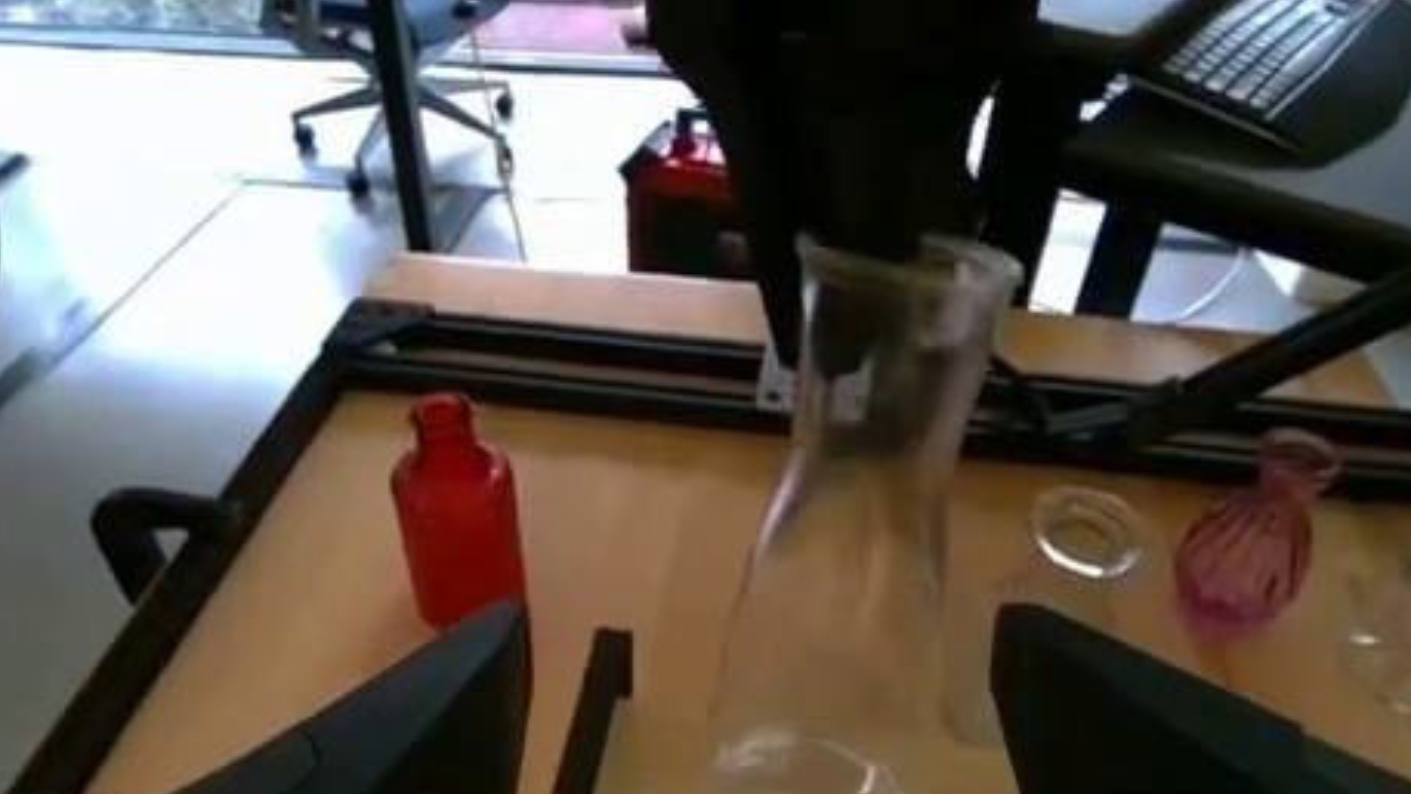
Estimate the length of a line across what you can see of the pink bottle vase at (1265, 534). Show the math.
Actual span ≈ 11.6 cm
Edge pixels: (1190, 626), (1333, 452)
Apparent span = sqrt((1333 - 1190)^2 + (626 - 452)^2) = 225 px
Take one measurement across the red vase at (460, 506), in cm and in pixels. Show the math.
Actual span ≈ 5.5 cm
Edge pixels: (401, 518), (513, 497)
Apparent span = sqrt((513 - 401)^2 + (518 - 497)^2) = 114 px
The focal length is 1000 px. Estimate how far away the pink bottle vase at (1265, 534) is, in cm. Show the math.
Distance from the camera = focal length * actual span / apparent span = 1000 * 11.6 / 225 = 51.6 cm
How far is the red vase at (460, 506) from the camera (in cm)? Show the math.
Distance from the camera = focal length * actual span / apparent span = 1000 * 5.5 / 114 = 48.2 cm
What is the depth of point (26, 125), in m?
2.961
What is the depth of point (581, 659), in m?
0.513
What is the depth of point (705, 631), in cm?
52.8
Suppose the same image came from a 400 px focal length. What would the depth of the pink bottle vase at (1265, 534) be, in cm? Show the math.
Distance from the camera = focal length * actual span / apparent span = 400 * 11.6 / 225 = 20.6 cm
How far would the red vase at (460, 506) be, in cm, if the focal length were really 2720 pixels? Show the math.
Distance from the camera = focal length * actual span / apparent span = 2720 * 5.5 / 114 = 131.2 cm
